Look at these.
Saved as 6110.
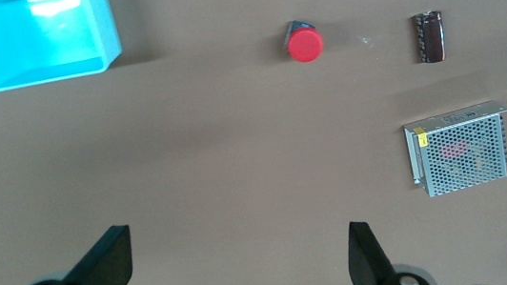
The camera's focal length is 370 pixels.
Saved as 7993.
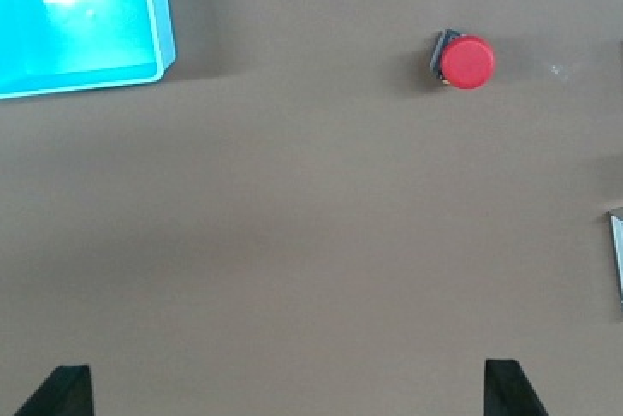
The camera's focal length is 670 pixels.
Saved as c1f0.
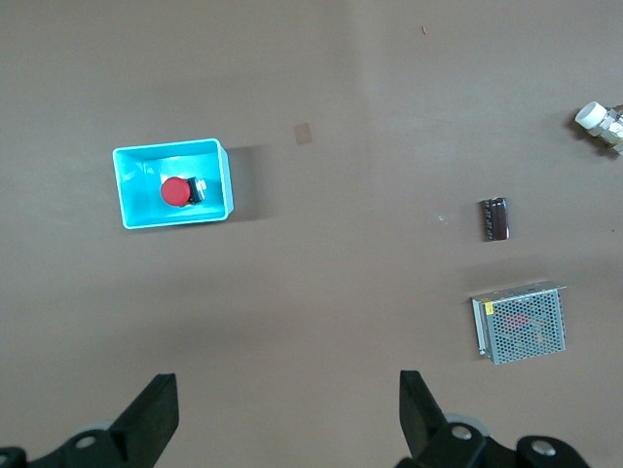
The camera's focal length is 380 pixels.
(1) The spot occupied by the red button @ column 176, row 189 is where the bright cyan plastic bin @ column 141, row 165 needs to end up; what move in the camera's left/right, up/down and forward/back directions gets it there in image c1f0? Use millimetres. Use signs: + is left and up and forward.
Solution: [-74, -42, -59]
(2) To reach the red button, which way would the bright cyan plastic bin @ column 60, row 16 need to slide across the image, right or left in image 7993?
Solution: right
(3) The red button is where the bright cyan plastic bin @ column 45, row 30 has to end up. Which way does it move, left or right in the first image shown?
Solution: right
